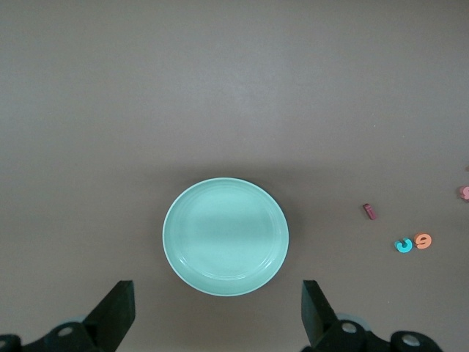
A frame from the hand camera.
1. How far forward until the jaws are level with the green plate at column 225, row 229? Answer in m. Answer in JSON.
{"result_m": 0.299}
